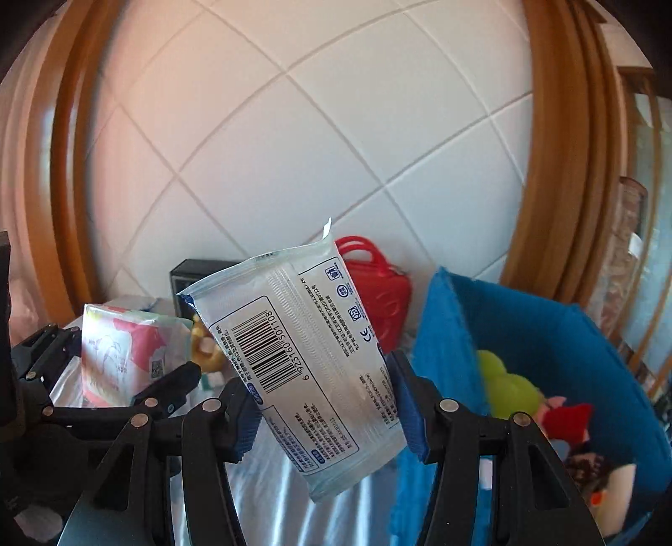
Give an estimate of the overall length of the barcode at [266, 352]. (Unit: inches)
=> 1.1 inches
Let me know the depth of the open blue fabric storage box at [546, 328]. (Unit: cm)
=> 46.0 centimetres
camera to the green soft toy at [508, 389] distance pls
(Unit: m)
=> 0.328 metres
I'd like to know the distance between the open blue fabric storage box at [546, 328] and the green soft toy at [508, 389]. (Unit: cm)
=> 27.3 centimetres
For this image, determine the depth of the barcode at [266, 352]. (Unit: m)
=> 0.095 metres
